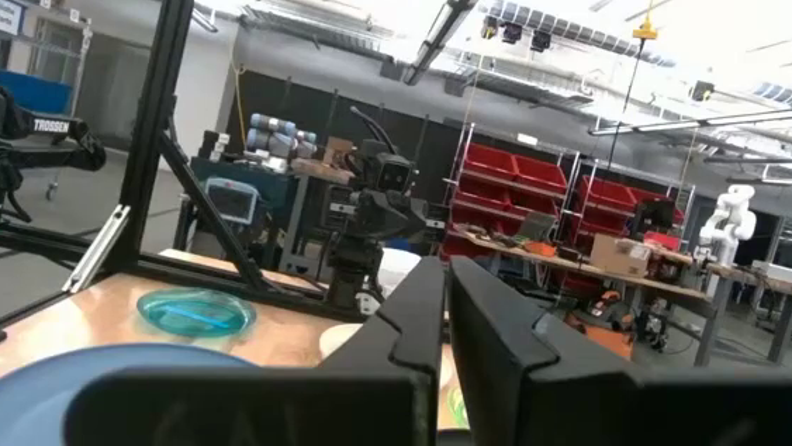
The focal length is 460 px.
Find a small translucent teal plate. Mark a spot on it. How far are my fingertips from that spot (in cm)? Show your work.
Where the fingertips would meet: at (442, 274), depth ≈ 10.9 cm
Small translucent teal plate: at (192, 313), depth ≈ 60.8 cm
Forward = object depth − fingertip depth = 60.8 − 10.9 = 49.9 cm
Right of the fingertips ≈ -28.8 cm
Down from the fingertips ≈ 13.7 cm
Distance = √(forward² + right² + down²) = √(49.9² + (-28.8)² + 13.7²) = 59.2 cm
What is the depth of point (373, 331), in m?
0.07
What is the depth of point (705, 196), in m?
5.09
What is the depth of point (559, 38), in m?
4.30
